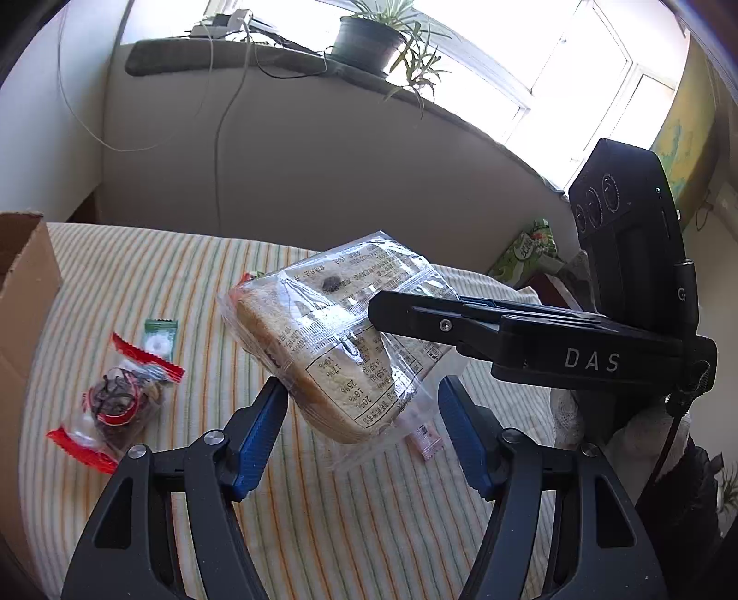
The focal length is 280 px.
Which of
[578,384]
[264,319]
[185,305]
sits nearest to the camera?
[578,384]

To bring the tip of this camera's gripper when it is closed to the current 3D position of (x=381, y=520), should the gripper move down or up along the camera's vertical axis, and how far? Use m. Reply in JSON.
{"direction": "down", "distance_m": 0.094}

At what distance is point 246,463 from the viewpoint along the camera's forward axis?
2.73 inches

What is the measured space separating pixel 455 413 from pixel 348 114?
0.549 m

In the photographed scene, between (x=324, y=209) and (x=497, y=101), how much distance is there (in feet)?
4.377

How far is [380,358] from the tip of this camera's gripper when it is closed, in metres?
0.019

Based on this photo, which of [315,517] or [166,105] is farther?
[166,105]

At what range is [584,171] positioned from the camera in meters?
0.105

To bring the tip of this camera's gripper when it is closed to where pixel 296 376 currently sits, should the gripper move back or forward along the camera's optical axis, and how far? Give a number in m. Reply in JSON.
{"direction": "back", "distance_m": 0.030}

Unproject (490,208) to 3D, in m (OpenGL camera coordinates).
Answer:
(0.364, 0.280, -0.722)

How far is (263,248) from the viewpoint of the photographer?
25.1 centimetres

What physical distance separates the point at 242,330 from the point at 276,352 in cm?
2.0

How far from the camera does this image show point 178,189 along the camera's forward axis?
468mm

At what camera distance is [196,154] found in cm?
43.0

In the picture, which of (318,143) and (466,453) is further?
(318,143)

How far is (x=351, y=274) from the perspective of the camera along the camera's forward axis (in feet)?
0.477

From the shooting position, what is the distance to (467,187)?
64.9 centimetres

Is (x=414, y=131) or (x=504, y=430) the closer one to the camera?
(x=504, y=430)

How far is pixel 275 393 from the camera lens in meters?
0.101

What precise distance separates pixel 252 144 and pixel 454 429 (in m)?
0.565

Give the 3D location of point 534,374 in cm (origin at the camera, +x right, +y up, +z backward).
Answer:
(5.0, -2.0, -7.0)

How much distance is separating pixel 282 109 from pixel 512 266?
81.8 cm

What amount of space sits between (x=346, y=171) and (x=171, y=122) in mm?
386

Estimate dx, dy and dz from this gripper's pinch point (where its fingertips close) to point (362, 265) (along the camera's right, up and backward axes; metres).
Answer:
(0.000, 0.057, -0.023)

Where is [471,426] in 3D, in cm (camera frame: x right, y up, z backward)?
(3.4, -3.8, -8.0)

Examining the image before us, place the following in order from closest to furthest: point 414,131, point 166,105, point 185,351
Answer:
point 185,351 < point 166,105 < point 414,131

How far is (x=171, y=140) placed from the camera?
1.271 ft
